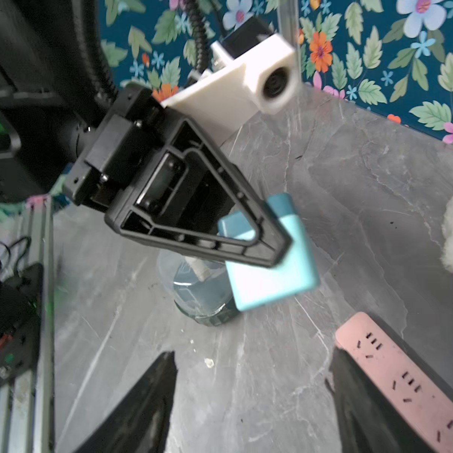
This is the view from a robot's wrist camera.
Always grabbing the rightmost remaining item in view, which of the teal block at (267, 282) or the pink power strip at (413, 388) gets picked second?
the teal block
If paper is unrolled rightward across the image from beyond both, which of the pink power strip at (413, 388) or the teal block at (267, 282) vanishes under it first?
the teal block
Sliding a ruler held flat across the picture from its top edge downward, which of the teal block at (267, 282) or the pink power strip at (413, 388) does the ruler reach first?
the teal block
